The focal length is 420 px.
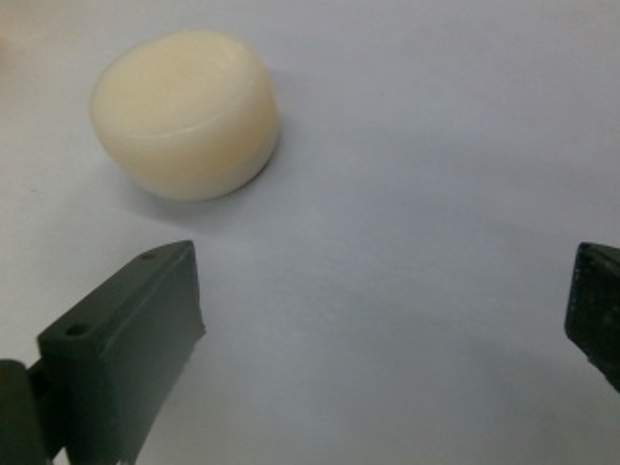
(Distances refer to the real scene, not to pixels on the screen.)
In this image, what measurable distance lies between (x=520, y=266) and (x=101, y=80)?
0.545 feet

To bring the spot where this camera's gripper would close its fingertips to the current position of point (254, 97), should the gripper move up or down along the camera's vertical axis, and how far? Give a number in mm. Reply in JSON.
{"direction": "up", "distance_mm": 55}

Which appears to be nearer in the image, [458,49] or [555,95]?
[555,95]

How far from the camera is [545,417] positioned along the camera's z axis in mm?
116

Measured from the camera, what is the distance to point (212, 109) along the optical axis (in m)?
0.147

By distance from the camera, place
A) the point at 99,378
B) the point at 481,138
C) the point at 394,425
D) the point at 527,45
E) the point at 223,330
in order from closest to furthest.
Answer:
the point at 99,378, the point at 394,425, the point at 223,330, the point at 481,138, the point at 527,45

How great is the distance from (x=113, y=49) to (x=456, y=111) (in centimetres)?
18.1

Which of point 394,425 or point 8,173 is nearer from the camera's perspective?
point 394,425

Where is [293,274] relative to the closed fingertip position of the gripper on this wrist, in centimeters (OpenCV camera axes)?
(-2.4, 0.8, 3.9)

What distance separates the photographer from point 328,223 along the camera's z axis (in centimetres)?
15.8

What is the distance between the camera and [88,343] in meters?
0.063

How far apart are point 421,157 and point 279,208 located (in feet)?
0.197

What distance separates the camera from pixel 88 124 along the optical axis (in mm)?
204

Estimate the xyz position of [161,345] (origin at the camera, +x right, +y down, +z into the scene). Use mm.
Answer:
(-28, 21, 81)

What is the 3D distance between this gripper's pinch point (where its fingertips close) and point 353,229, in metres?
0.045

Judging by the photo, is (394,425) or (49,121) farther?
(49,121)

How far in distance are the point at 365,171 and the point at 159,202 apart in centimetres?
8.4

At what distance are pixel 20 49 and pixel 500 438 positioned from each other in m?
0.294

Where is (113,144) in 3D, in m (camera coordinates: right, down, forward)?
(-0.068, -0.031, 0.152)

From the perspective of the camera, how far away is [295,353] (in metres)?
0.137

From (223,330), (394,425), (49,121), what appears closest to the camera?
(394,425)

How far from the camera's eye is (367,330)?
0.137m

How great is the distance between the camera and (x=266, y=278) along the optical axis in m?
0.151

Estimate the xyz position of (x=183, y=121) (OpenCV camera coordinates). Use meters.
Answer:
(-0.042, -0.038, 0.146)

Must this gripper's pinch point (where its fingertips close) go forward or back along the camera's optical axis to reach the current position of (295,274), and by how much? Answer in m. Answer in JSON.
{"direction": "forward", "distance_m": 0.039}

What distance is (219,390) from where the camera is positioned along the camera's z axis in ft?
0.443

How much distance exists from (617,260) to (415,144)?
0.338 feet
